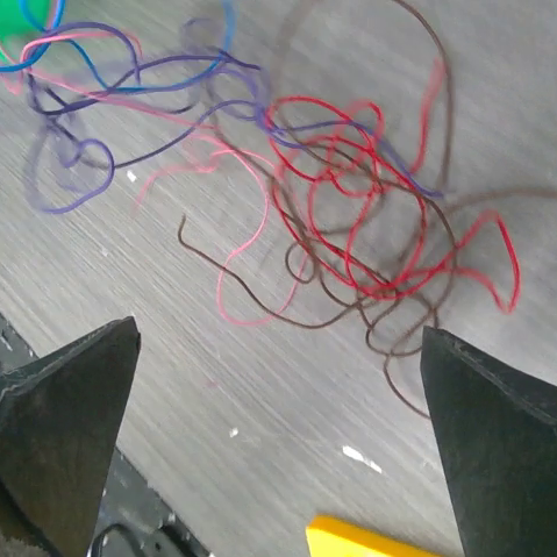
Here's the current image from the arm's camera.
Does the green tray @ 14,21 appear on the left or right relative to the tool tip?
Left.
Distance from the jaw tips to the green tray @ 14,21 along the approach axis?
Approximately 10.3 in.
